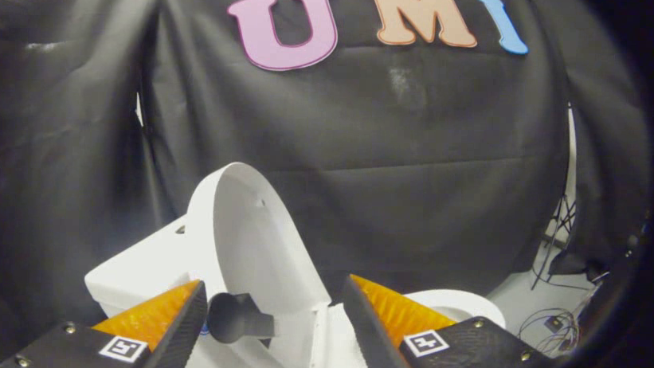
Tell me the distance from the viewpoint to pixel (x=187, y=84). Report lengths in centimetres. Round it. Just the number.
63

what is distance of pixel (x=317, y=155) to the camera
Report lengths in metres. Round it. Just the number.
0.70

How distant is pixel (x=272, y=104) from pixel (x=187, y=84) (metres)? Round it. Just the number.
0.27

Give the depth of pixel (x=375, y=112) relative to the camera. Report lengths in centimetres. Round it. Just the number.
68

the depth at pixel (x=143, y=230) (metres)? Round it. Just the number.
0.62

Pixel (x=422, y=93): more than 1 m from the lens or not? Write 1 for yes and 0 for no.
0

